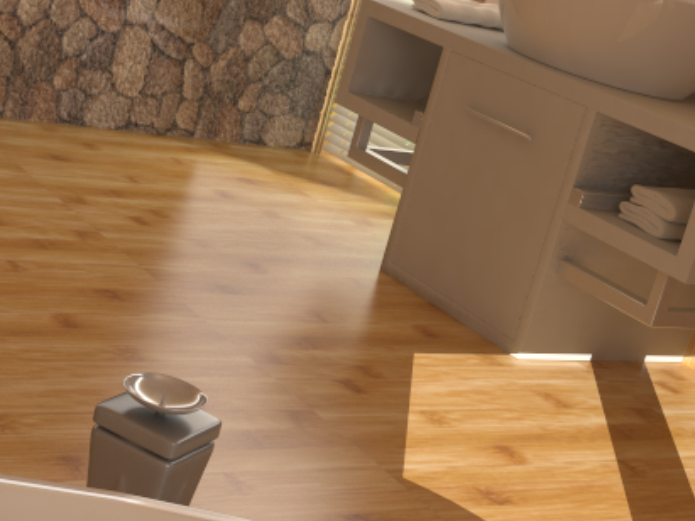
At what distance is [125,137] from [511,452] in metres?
1.79

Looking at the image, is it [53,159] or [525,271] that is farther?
[53,159]

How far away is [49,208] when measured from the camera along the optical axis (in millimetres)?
3229

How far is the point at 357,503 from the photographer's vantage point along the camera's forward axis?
7.40 feet

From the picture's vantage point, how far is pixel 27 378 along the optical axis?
234cm

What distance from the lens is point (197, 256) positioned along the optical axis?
10.5ft

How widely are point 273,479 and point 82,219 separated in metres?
1.15

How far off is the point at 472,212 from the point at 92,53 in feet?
4.09

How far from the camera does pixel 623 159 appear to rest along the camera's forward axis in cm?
308

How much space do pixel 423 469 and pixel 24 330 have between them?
70 cm

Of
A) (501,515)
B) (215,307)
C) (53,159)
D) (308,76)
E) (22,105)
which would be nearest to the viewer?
(501,515)

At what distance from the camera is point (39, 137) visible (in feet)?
12.4

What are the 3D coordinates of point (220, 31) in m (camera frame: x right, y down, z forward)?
(-0.35, -0.64, 4.14)

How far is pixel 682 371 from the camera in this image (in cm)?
337

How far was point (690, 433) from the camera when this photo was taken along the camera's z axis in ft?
9.80

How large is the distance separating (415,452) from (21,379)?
2.15 ft

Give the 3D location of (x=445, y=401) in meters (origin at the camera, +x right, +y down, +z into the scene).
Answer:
(0.17, 0.25, 2.77)

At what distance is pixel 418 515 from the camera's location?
2.28 meters

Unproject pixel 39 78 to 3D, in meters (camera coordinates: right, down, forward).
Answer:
(-0.81, -0.48, 3.87)

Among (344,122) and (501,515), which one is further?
(344,122)

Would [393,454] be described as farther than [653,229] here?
No

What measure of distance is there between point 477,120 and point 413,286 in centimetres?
41

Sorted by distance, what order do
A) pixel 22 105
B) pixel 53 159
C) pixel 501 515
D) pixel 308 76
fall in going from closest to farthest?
pixel 501 515, pixel 53 159, pixel 22 105, pixel 308 76
